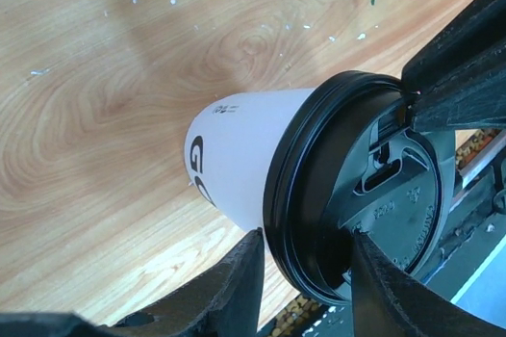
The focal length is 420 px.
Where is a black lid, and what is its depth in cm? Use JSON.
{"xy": [354, 171], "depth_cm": 13.2}
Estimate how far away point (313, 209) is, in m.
0.13
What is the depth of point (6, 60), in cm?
16.6
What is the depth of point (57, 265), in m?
0.20
